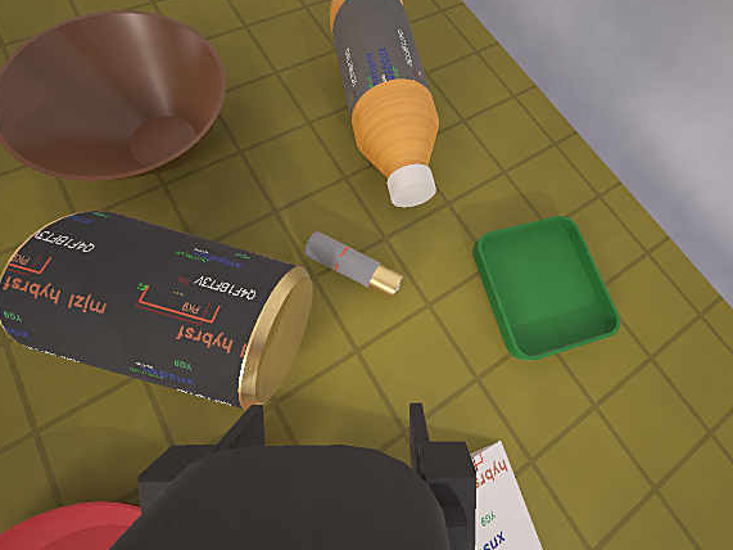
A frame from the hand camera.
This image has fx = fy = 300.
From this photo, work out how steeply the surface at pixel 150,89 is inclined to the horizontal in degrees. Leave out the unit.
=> 49
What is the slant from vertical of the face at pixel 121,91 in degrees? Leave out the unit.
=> 41
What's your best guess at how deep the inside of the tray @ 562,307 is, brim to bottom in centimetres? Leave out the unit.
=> 0.9
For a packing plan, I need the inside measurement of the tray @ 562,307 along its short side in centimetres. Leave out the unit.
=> 7.6
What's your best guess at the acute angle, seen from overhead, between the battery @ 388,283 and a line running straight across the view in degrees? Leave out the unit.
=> 28
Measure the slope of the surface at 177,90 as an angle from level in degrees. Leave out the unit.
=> 49
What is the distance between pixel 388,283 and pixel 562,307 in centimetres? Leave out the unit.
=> 12.7
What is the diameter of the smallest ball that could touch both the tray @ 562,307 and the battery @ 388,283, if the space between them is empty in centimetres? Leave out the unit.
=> 5.6
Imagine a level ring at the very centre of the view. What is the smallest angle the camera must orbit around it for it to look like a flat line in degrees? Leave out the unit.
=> 75
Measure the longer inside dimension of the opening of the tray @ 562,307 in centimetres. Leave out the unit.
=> 8.6
